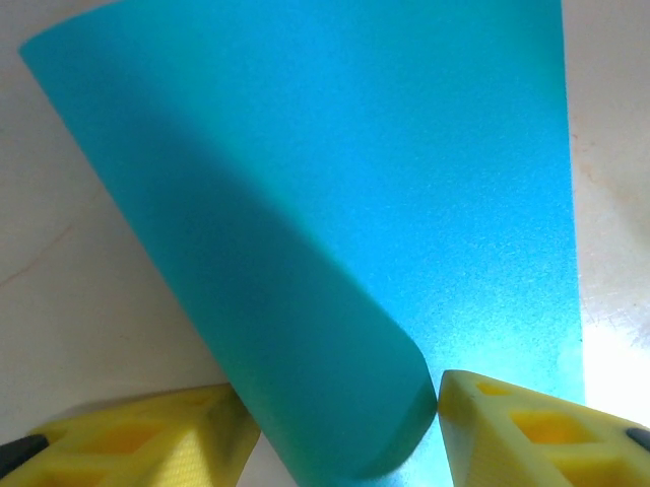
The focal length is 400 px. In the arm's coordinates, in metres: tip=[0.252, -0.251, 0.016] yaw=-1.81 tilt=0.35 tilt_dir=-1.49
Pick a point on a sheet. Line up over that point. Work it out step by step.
Sheet: pixel (406, 183)
Going straight down, the gripper lands at: (332, 391)
Gap right in the picture ~ 0.014 m
Gap up in the picture ~ 0.049 m
Picture right, in the arm's axes = (cos(yaw), sin(yaw)) = (cos(-1.81), sin(-1.81)) = (-0.237, -0.972)
Picture up, in the arm's axes = (-sin(yaw), cos(yaw)) = (0.972, -0.237)
Move = gap right * picture right + gap up * picture up = 0.014 * (-0.237, -0.972) + 0.049 * (0.972, -0.237) = (0.044, -0.025) m
Goal = tip + move = (0.252, -0.251) + (0.044, -0.025) = (0.296, -0.276) m
Distance to move = sqrt(0.044**2 + (-0.025)**2) = 0.051 m
Lined up to begin with (within 0.02 m)? 0.051 >= 0.02, so no
